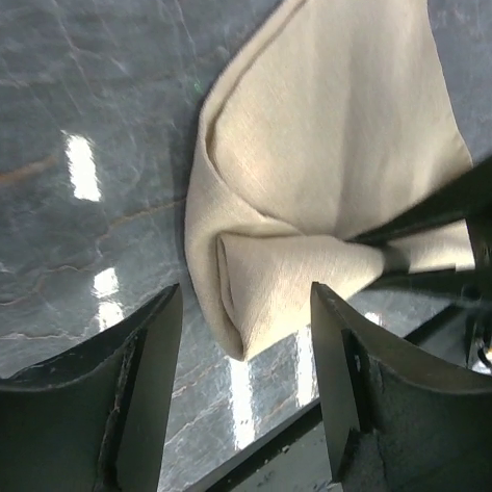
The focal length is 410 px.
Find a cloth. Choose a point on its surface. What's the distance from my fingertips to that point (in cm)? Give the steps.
Where the fingertips would meet: pixel (245, 295), depth ~ 14.9 cm
Cloth: pixel (329, 132), depth ~ 22.9 cm
Forward = object depth - fingertip depth = 22.9 - 14.9 = 8.0 cm
Right of the fingertips ~ 4.6 cm
Down from the fingertips ~ -8.1 cm
Distance = sqrt(forward**2 + right**2 + down**2) = sqrt(8.0**2 + 4.6**2 + (-8.1)**2) = 12.3 cm
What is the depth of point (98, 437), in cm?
6.7
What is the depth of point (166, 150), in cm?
16.8
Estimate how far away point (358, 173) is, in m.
0.255
